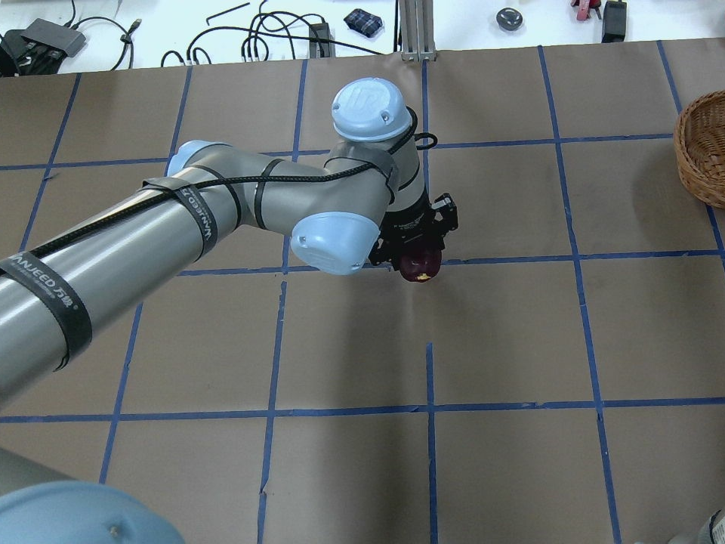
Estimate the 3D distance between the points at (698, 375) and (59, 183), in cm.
115.7
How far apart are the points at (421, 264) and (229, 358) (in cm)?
34.2
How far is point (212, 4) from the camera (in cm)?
129.4
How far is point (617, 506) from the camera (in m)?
0.718
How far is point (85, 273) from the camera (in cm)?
36.3
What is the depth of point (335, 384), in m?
0.806
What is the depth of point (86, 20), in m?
1.299
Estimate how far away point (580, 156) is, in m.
0.952
